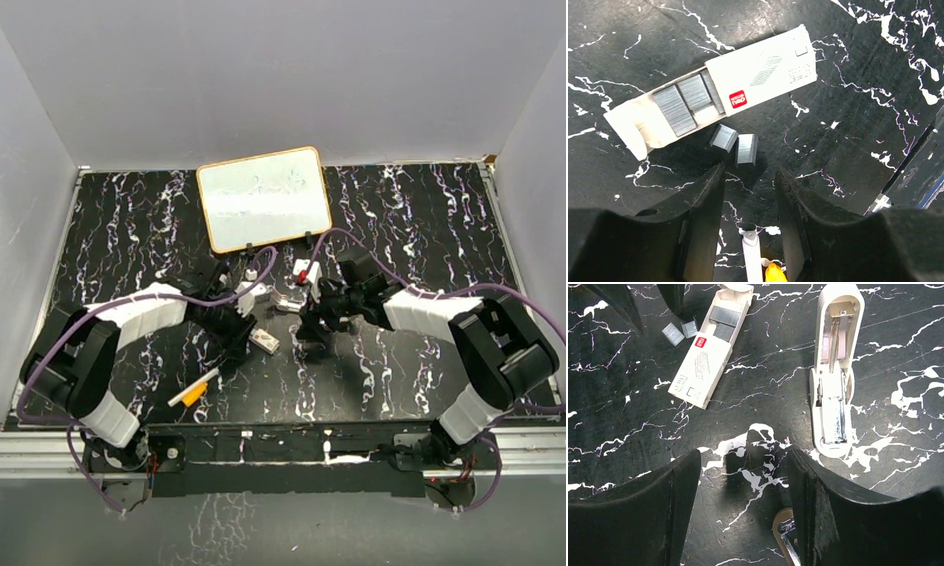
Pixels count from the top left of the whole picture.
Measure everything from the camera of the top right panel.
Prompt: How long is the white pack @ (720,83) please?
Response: roughly 0.108 m

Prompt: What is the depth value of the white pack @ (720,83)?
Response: roughly 0.112 m

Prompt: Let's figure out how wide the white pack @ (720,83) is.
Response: roughly 0.028 m

